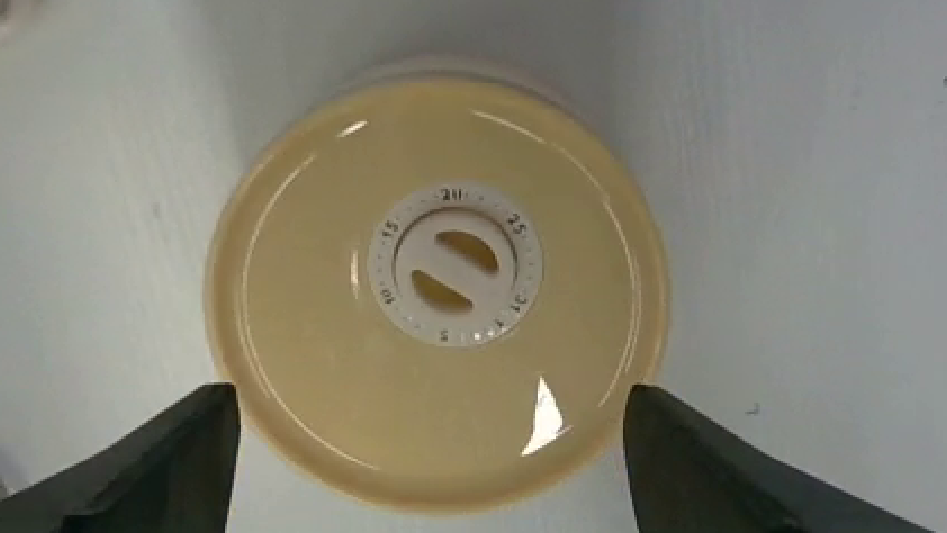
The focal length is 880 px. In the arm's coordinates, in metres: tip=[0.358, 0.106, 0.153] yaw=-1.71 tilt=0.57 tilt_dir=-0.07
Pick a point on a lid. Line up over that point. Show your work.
Lid: at (437, 291)
Where the gripper would land: (444, 285)
Offset right in the picture: about -0.002 m
Offset up in the picture: about -0.002 m
Picture right, in the arm's axes = (cos(yaw), sin(yaw)) = (cos(-1.71), sin(-1.71)) = (-0.139, -0.990)
Picture up, in the arm's axes = (-sin(yaw), cos(yaw)) = (0.990, -0.139)
Move = offset right * picture right + offset up * picture up = -0.002 * (-0.139, -0.990) + (-0.002) * (0.990, -0.139) = (-0.002, 0.002) m
Target = tip + move = (0.358, 0.106) + (-0.002, 0.002) = (0.356, 0.108) m
Length of the move = sqrt((-0.002)^2 + 0.002^2) = 0.003 m
Lined up to begin with (within 0.02 m)? 0.003 < 0.02, so yes
